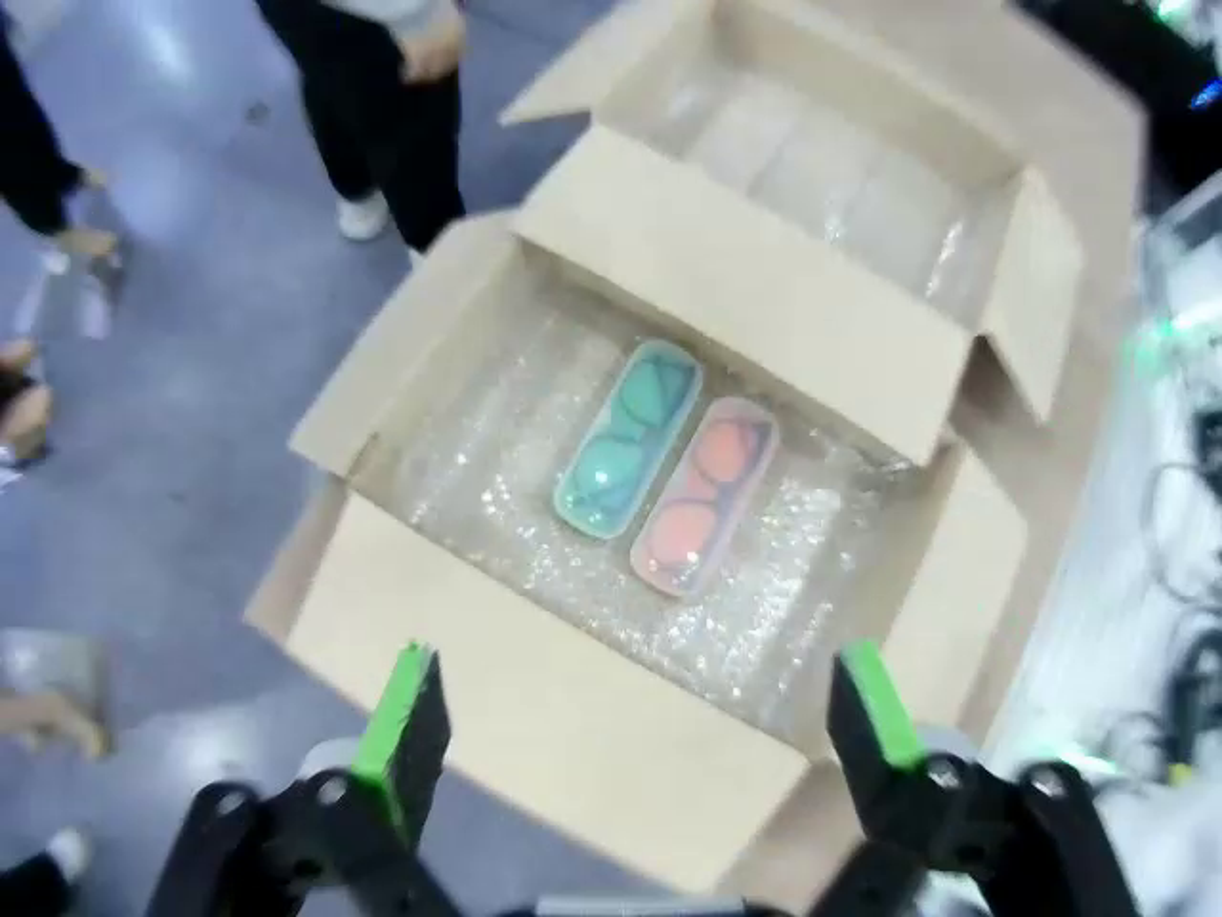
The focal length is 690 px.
Prompt: Estimate how far from the lens the mint green case @ <629, 436> is. (Unit: centimetres) Reply in plain English.
Response: The mint green case @ <629, 436> is at a depth of 53.4 centimeters.

Prompt: Looking at the picture, what's the actual width of the mint green case @ <629, 436>, in centimetres? Reply in plain English.
Response: The physical width of the mint green case @ <629, 436> comes out to 6.2 centimeters.

Prompt: The pink case @ <705, 493> — real length, in centimetres? Reply in plain English.
Response: From one end to the other, the pink case @ <705, 493> is roughly 17.3 centimeters.

Prompt: Sanity check: how long is the mint green case @ <629, 436> really, in centimetres? Reply in plain English.
Response: Measured end to end, the mint green case @ <629, 436> is approximately 17.0 centimeters.

Prompt: Looking at the pink case @ <705, 493>, how wide is it, in centimetres? Reply in plain English.
Response: To fit around the pink case @ <705, 493>, the fingers should spread 6.4 centimeters.

Prompt: how far away is the pink case @ <705, 493> from the camera in this shot
(Unit: centimetres) Reply in plain English.
Response: The pink case @ <705, 493> has a depth from the camera of 54.1 centimeters.

